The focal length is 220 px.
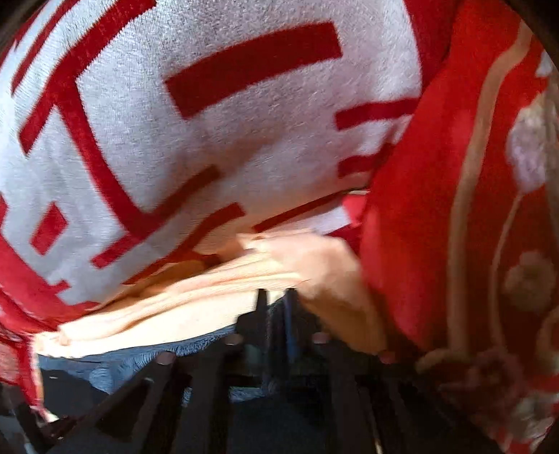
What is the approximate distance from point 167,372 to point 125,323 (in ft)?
0.589

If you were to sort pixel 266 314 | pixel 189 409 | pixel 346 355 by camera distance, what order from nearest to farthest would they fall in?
pixel 189 409
pixel 346 355
pixel 266 314

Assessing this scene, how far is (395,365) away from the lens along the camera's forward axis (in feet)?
0.207

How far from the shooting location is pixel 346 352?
2.81 inches

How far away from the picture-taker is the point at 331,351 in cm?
7.2

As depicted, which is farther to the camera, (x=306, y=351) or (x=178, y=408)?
(x=306, y=351)

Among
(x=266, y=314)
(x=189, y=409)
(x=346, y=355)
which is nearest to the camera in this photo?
(x=189, y=409)

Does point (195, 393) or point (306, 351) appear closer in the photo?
point (195, 393)

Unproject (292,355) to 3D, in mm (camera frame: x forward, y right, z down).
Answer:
(74, 5, 48)

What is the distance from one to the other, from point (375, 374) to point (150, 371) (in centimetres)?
8.2

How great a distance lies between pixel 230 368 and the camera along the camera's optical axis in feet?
0.224

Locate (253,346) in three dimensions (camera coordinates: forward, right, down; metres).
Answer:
(0.078, -0.010, 0.047)

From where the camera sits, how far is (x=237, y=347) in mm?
75

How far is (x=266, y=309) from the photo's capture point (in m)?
0.103

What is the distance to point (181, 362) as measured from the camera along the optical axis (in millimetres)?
68

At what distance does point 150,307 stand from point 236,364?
0.501 ft

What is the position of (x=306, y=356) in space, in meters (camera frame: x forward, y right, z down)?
(0.073, 0.011, 0.049)

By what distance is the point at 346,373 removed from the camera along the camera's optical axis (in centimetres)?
6.0

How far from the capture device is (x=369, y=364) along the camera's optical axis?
0.068 meters

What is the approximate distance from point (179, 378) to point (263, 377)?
0.106 feet

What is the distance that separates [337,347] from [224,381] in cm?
4.4
